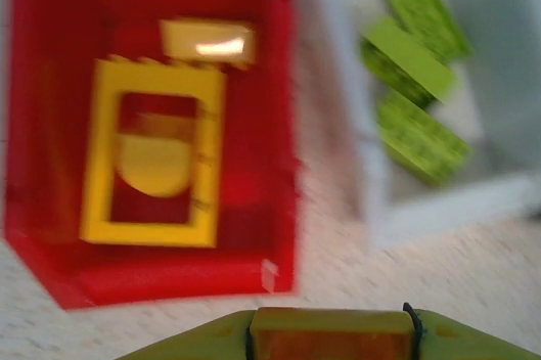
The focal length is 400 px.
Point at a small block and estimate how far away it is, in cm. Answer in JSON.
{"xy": [207, 42], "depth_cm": 21.9}
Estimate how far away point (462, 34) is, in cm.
26.3
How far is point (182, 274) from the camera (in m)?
0.195
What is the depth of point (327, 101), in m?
0.261
